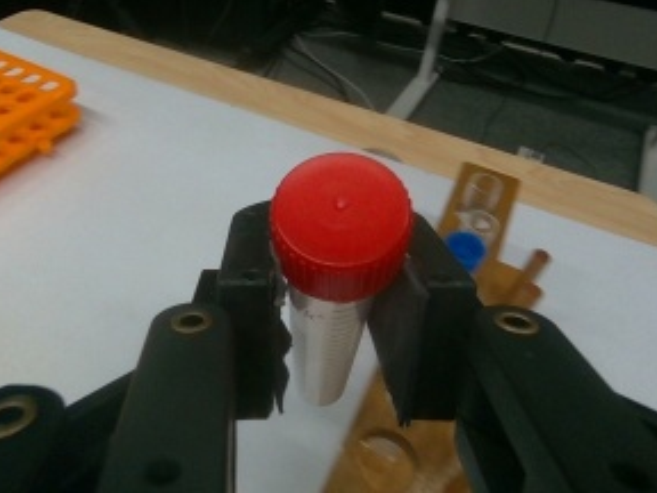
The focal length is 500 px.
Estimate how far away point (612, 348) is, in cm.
31.4
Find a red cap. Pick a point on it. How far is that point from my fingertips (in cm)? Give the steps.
Where the fingertips would meet: pixel (314, 256), depth ≈ 11.2 cm
Red cap: pixel (341, 217), depth ≈ 8.0 cm
Forward = object depth - fingertip depth = 8.0 - 11.2 = -3.2 cm
Right of the fingertips ≈ 0.2 cm
Down from the fingertips ≈ -0.9 cm
Straight-line distance = √(forward² + right² + down²) = √((-3.2)² + 0.2² + (-0.9)²) = 3.3 cm
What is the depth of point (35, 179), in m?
0.407
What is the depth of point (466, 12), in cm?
157.4
